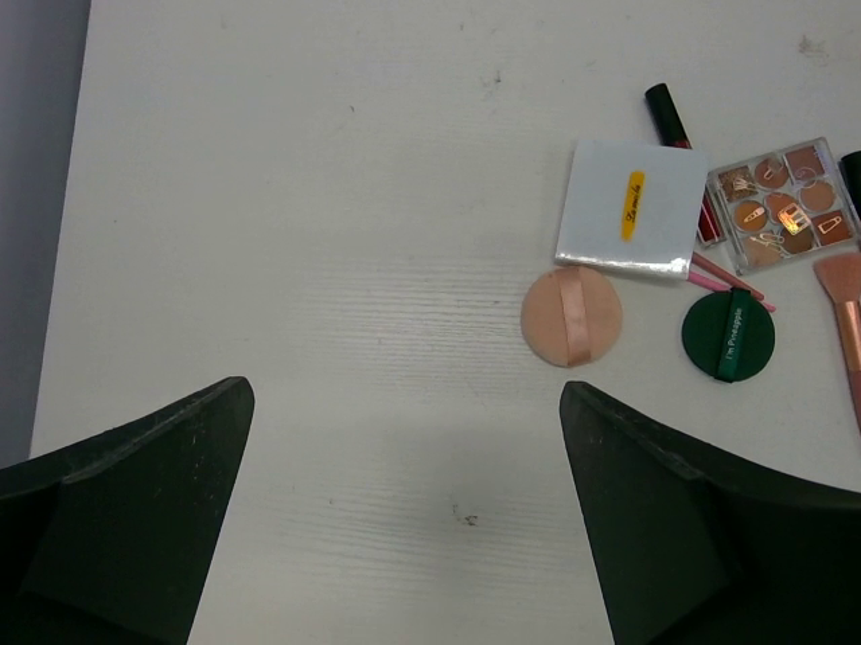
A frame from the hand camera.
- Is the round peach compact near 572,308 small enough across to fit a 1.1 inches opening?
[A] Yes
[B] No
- [B] No
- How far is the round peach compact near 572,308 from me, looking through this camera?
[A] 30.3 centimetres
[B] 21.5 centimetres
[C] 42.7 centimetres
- [A] 30.3 centimetres
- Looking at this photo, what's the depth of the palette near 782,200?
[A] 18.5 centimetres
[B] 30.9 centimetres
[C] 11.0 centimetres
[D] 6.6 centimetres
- [B] 30.9 centimetres
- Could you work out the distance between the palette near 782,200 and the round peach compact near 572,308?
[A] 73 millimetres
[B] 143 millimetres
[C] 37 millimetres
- [B] 143 millimetres
